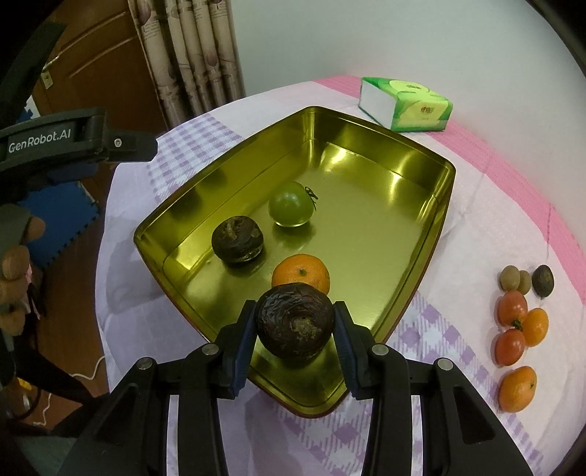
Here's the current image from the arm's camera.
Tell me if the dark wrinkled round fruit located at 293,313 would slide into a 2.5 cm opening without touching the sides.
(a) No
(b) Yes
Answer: (a)
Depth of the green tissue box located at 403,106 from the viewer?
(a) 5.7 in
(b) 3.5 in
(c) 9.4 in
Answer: (c)
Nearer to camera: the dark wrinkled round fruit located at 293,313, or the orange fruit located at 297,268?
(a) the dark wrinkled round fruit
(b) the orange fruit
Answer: (a)
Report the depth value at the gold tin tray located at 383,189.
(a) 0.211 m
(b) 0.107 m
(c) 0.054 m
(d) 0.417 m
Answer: (a)
